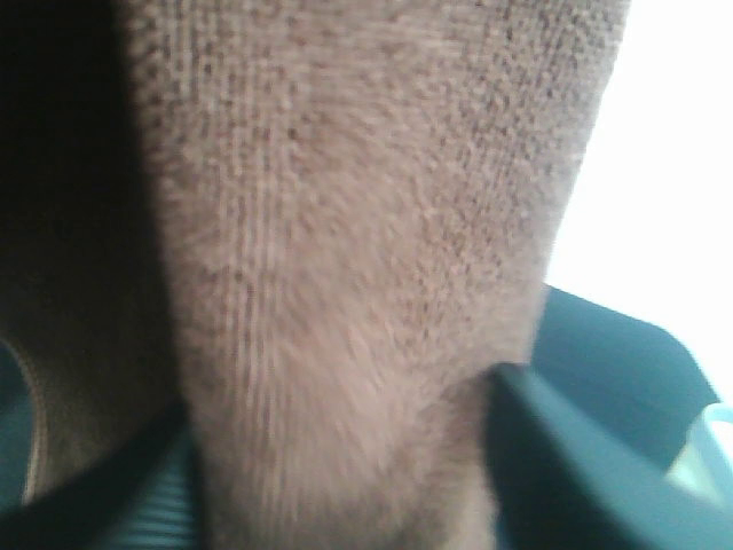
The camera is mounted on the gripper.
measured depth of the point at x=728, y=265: 33.9 inches.
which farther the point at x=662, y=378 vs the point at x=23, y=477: The point at x=662, y=378.
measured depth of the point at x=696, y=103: 32.4 inches.
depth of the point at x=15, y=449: 15.7 inches.
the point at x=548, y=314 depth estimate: 28.2 inches.
